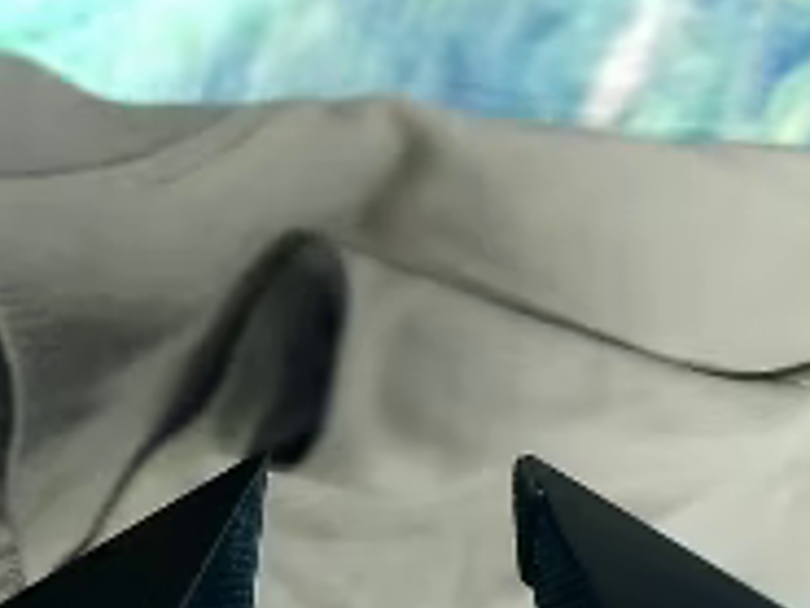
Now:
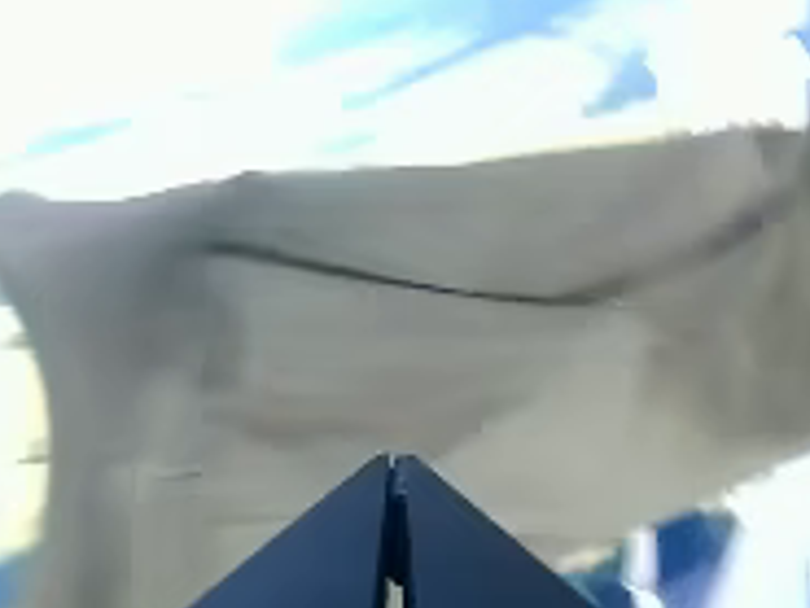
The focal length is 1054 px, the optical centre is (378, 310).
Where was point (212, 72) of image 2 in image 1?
out of view
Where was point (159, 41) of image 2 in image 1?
out of view
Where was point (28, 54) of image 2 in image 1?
out of view
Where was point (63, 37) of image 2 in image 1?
out of view
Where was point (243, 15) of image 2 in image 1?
out of view
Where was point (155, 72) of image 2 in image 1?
out of view
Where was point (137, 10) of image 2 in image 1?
out of view
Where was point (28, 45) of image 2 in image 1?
out of view
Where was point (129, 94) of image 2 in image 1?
out of view
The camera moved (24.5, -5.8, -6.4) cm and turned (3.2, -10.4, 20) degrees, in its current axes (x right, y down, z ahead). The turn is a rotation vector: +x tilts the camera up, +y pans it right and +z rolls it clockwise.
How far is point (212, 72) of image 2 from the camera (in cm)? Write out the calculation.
Match in image 1: out of view, so can't triangulate
Depth by eye ≈ 34.0 cm
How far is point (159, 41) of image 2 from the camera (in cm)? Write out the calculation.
Match in image 1: out of view, so can't triangulate
Depth by eye ≈ 33.0 cm
